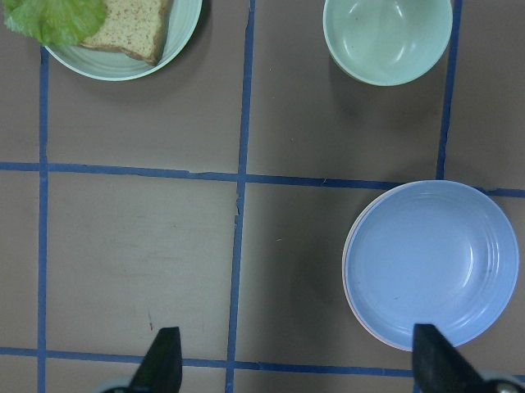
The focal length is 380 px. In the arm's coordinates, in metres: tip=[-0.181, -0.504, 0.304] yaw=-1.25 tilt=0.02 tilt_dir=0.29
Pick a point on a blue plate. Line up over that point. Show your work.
Blue plate: pixel (431, 257)
Where the gripper would land: (274, 222)
Gap right in the picture ≈ 0.193 m
Gap up in the picture ≈ -0.044 m
Picture right, in the arm's axes = (cos(yaw), sin(yaw)) = (cos(-1.25), sin(-1.25)) = (0.315, -0.949)
Picture up, in the arm's axes = (-sin(yaw), cos(yaw)) = (0.949, 0.315)
Move = gap right × picture right + gap up × picture up = 0.193 × (0.315, -0.949) + (-0.044) × (0.949, 0.315) = (0.019, -0.197) m
New position = tip + move = (-0.181, -0.504) + (0.019, -0.197) = (-0.162, -0.701) m
Distance to move = √(0.019² + (-0.197)²) = 0.198 m
Lined up already (within 0.02 m)? 0.198 ≥ 0.02, so no
